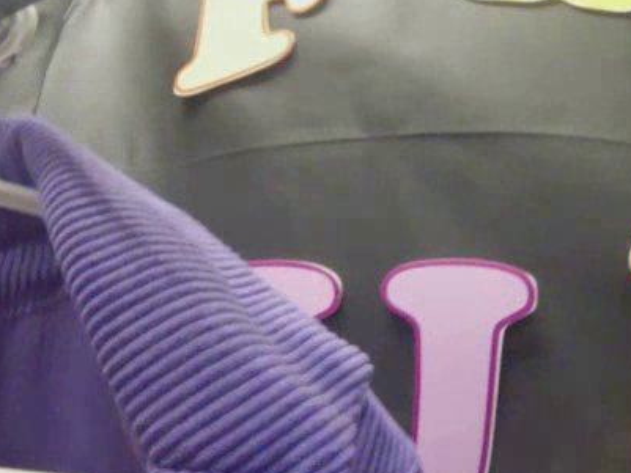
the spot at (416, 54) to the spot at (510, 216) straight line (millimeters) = 226
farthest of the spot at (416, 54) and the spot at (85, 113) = spot at (85, 113)
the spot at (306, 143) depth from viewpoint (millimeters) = 491
